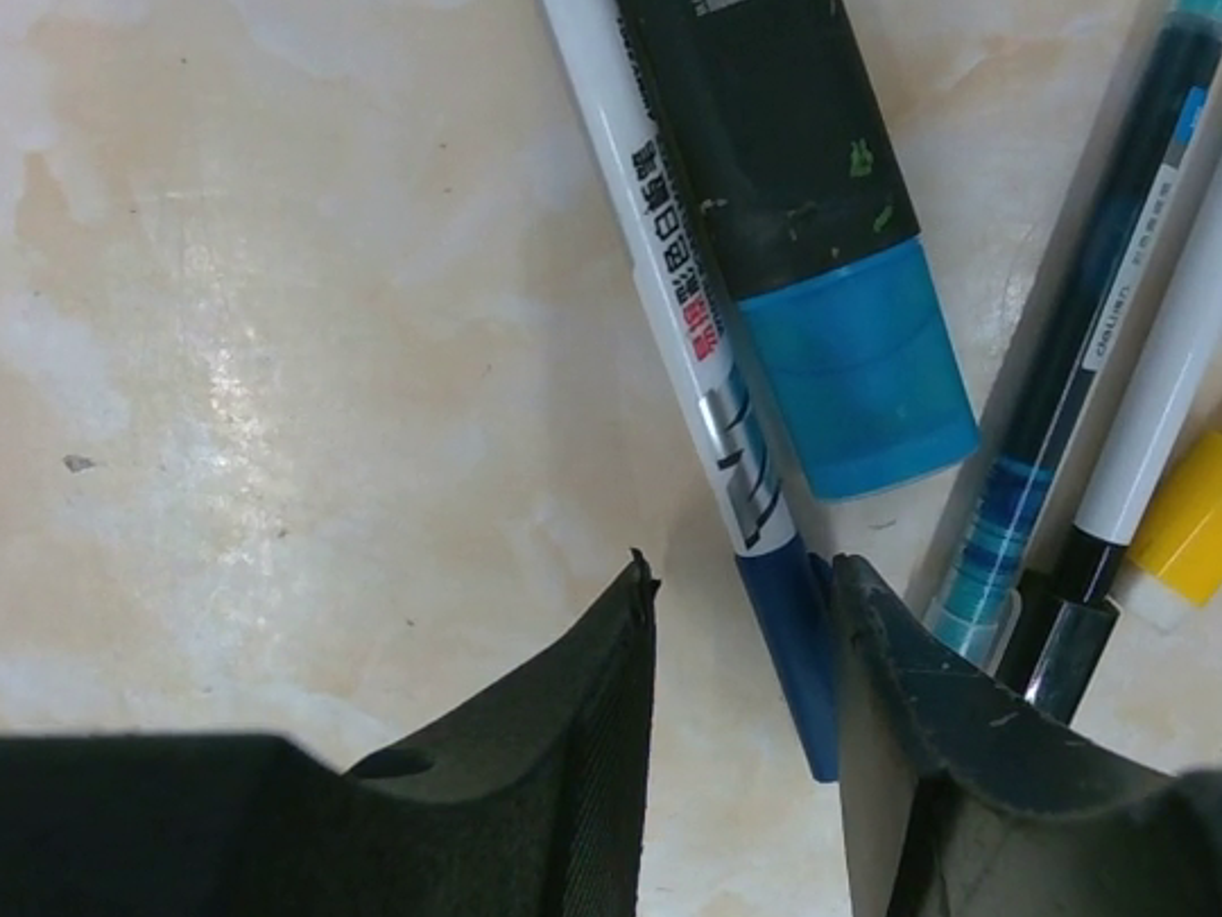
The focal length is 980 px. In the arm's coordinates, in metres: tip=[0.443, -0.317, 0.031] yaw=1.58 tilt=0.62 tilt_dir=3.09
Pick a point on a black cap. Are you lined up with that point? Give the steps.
Black cap: pixel (1057, 653)
Spot straight below the gripper: (749, 579)
Gap right in the image ≈ 0.049 m
Gap up in the image ≈ -0.012 m
Image right, in the arm's axes = (cos(yaw), sin(yaw)) = (cos(1.58), sin(1.58)) = (-0.009, 1.000)
Image up, in the arm's axes = (-sin(yaw), cos(yaw)) = (-1.000, -0.009)
Move = gap right × image right + gap up × image up = 0.049 × (-0.009, 1.000) + (-0.012) × (-1.000, -0.009) = (0.012, 0.049) m
New position = tip + move = (0.443, -0.317) + (0.012, 0.049) = (0.455, -0.268) m
Distance to move = √(0.012² + 0.049²) = 0.050 m
Lined up (within 0.02 m)? 0.050 ≥ 0.02, so no
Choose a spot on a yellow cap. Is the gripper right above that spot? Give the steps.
Yellow cap: pixel (1209, 517)
Spot straight below the gripper: (749, 579)
Gap right in the image ≈ 0.070 m
Gap up in the image ≈ 0.010 m
Image right, in the arm's axes = (cos(yaw), sin(yaw)) = (cos(1.58), sin(1.58)) = (-0.009, 1.000)
Image up, in the arm's axes = (-sin(yaw), cos(yaw)) = (-1.000, -0.009)
Move = gap right × image right + gap up × image up = 0.070 × (-0.009, 1.000) + 0.010 × (-1.000, -0.009) = (-0.011, 0.070) m
New position = tip + move = (0.443, -0.317) + (-0.011, 0.070) = (0.432, -0.247) m
Distance to move = √((-0.011)² + 0.070²) = 0.071 m
Lined up (within 0.02 m)? 0.071 ≥ 0.02, so no
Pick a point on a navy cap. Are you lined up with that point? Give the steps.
Navy cap: pixel (797, 657)
Spot straight below the gripper: (749, 579)
Gap right in the image ≈ 0.008 m
Gap up in the image ≈ -0.013 m
Image right, in the arm's axes = (cos(yaw), sin(yaw)) = (cos(1.58), sin(1.58)) = (-0.009, 1.000)
Image up, in the arm's axes = (-sin(yaw), cos(yaw)) = (-1.000, -0.009)
Move = gap right × image right + gap up × image up = 0.008 × (-0.009, 1.000) + (-0.013) × (-1.000, -0.009) = (0.013, 0.008) m
New position = tip + move = (0.443, -0.317) + (0.013, 0.008) = (0.456, -0.309) m
Distance to move = √(0.013² + 0.008²) = 0.015 m
Lined up (within 0.02 m)? 0.015 < 0.02, so yes
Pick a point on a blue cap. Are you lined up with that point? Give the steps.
Blue cap: pixel (858, 365)
Spot straight below the gripper: (749, 579)
Gap right in the image ≈ 0.015 m
Gap up in the image ≈ 0.034 m
Image right, in the arm's axes = (cos(yaw), sin(yaw)) = (cos(1.58), sin(1.58)) = (-0.009, 1.000)
Image up, in the arm's axes = (-sin(yaw), cos(yaw)) = (-1.000, -0.009)
Move = gap right × image right + gap up × image up = 0.015 × (-0.009, 1.000) + 0.034 × (-1.000, -0.009) = (-0.034, 0.015) m
New position = tip + move = (0.443, -0.317) + (-0.034, 0.015) = (0.409, -0.302) m
Distance to move = √((-0.034)² + 0.015²) = 0.037 m
Lined up (within 0.02 m)? 0.037 ≥ 0.02, so no
